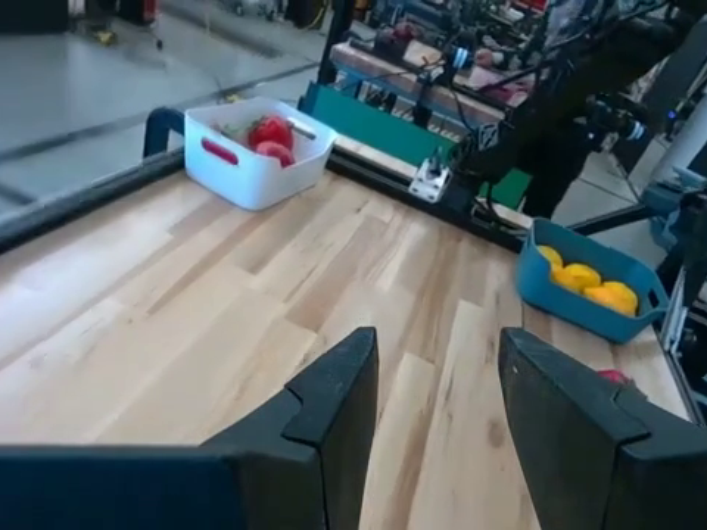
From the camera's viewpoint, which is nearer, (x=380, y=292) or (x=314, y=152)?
(x=380, y=292)

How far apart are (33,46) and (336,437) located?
3.97m

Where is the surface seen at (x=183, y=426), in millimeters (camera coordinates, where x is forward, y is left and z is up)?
(361, 124, -118)

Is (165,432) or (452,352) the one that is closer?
(165,432)

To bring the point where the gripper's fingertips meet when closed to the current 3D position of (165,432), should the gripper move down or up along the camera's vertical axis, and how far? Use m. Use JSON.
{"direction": "down", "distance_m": 0.100}

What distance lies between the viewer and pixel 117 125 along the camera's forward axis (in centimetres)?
269.6

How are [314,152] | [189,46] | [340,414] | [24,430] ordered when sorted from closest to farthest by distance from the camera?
[340,414], [24,430], [314,152], [189,46]

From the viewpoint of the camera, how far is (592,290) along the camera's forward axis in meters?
0.64

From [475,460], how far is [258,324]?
23.5 centimetres

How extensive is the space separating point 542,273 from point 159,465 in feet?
2.07

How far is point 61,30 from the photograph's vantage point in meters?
3.46

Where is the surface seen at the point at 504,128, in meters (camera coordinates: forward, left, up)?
(0.672, -0.218, 0.197)

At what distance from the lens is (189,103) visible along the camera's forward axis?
323.7 centimetres

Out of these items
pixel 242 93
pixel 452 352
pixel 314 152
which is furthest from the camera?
pixel 242 93

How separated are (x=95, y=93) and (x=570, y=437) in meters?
3.40

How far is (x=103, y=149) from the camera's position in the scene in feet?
8.06

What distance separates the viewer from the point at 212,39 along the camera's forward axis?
461.4 centimetres

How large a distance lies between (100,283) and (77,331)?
6.3 cm

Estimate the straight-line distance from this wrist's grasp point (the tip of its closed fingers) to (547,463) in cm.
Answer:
3.5

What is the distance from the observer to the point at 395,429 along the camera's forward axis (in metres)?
0.41

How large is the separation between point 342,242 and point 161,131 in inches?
12.41

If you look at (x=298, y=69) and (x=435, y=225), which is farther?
(x=298, y=69)

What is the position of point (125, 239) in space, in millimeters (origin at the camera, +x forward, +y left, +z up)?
(515, 233, 26)

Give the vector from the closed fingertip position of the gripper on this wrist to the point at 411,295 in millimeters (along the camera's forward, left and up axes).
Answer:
(475, -51, -17)

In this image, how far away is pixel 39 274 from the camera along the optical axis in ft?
1.45

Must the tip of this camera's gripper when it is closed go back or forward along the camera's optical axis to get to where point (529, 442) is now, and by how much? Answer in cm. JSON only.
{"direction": "back", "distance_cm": 2.3}

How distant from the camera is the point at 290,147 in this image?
0.73m
